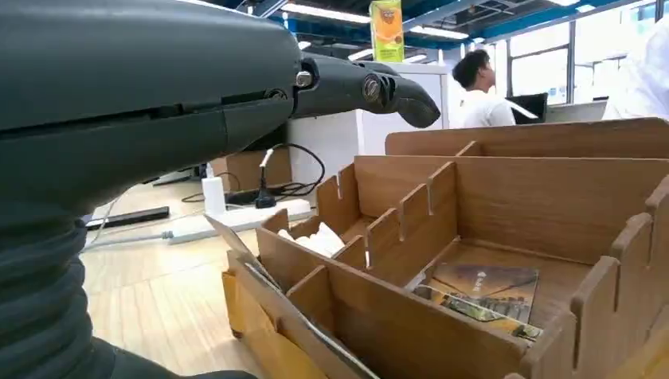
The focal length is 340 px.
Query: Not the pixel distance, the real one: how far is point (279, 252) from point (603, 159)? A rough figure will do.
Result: 17 centimeters.
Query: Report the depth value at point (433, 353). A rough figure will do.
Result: 12 centimeters.
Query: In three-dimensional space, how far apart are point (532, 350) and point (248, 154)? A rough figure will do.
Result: 103 centimeters.
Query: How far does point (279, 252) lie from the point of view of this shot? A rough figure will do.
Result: 20 centimeters.
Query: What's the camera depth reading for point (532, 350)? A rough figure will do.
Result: 9 centimeters.
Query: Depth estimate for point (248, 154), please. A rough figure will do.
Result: 106 centimeters.
